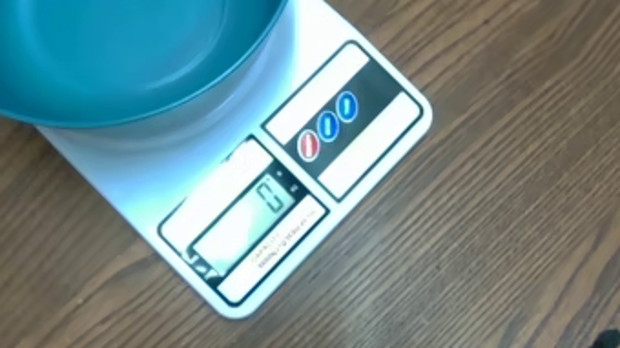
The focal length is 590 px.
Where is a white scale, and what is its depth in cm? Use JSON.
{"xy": [237, 175], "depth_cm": 29.6}
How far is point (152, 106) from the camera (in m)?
0.277
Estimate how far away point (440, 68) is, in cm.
33.1
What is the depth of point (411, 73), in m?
0.330
